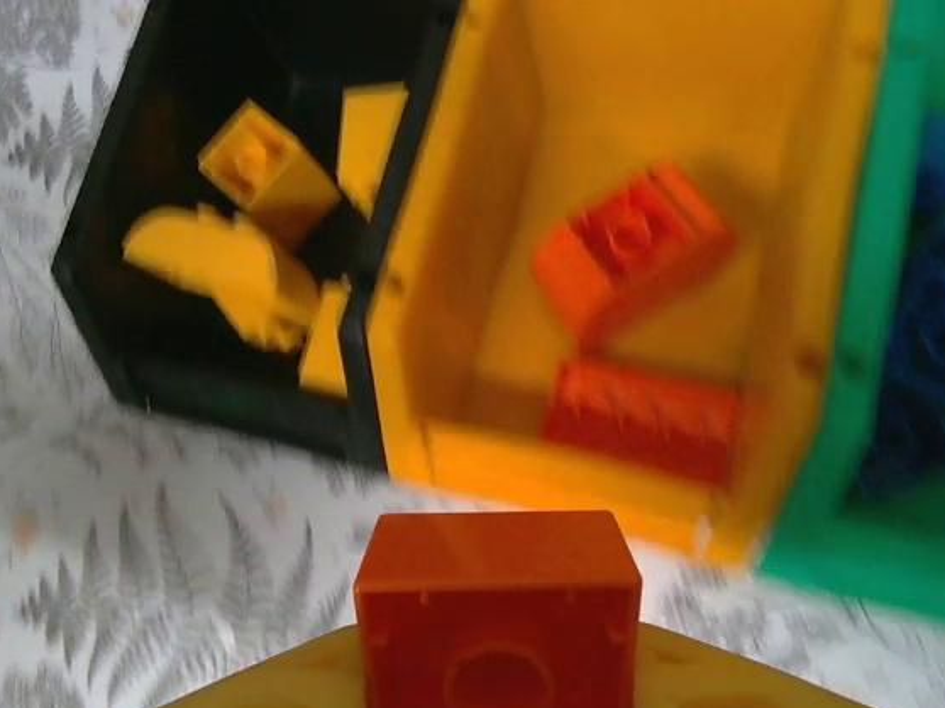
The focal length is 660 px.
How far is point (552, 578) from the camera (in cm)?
6.5
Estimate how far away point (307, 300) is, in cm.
24.1
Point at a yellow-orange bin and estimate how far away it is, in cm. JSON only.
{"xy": [563, 97], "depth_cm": 26.6}
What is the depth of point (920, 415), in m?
0.203
